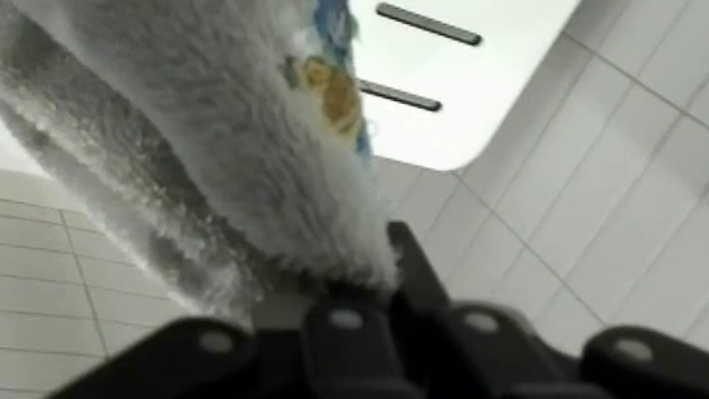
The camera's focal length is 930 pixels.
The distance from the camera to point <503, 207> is 122.9 cm.
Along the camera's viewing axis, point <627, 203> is 107.7 cm out.
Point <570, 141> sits 116.5 cm from the camera.
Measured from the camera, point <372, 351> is 12.3 cm away.
